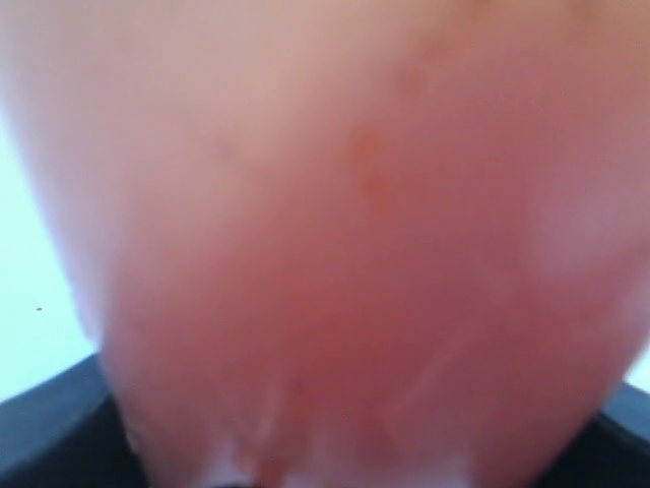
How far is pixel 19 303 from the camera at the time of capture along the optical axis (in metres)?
0.328

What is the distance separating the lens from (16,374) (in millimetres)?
342
